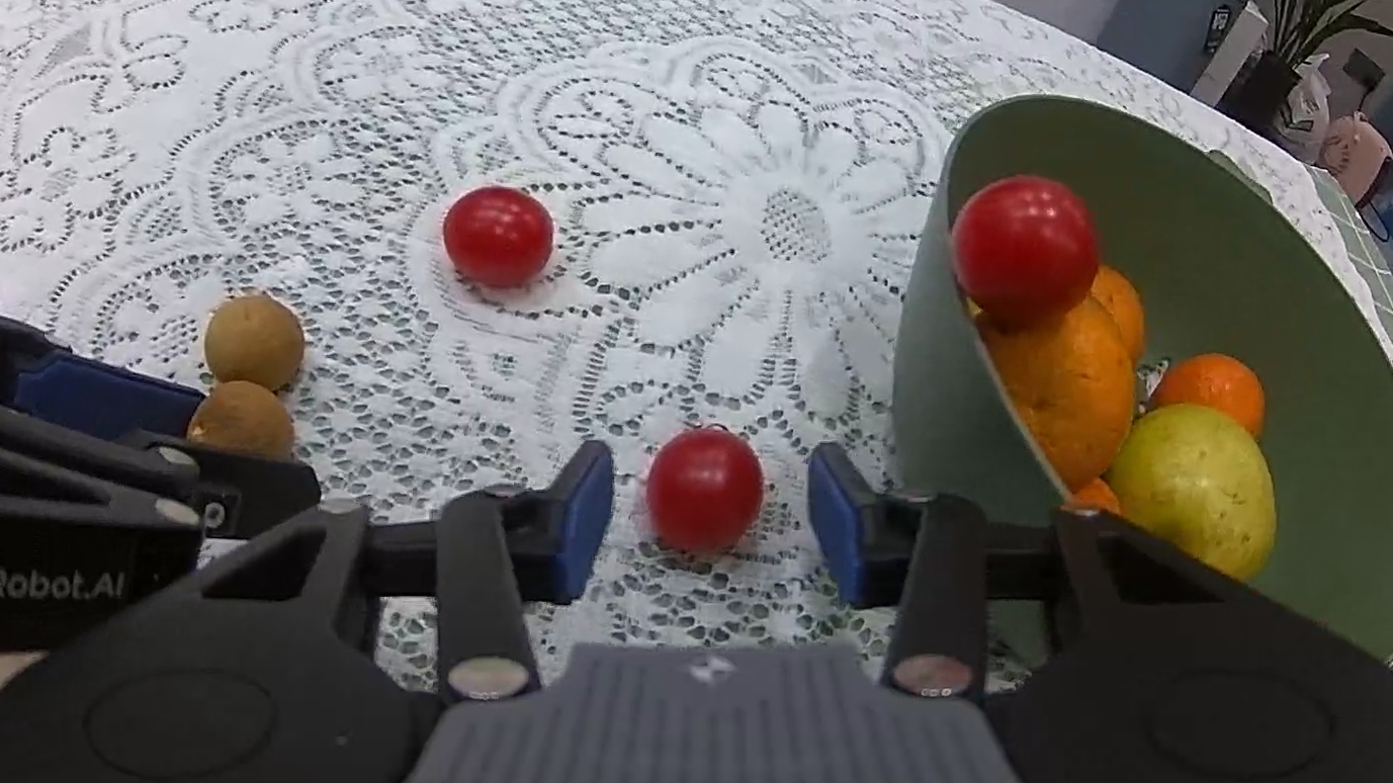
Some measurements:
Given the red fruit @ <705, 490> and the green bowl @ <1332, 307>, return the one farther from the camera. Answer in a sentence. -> The green bowl is the more distant one.
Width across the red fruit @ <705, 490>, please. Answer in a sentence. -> I'd say 2.9 cm.
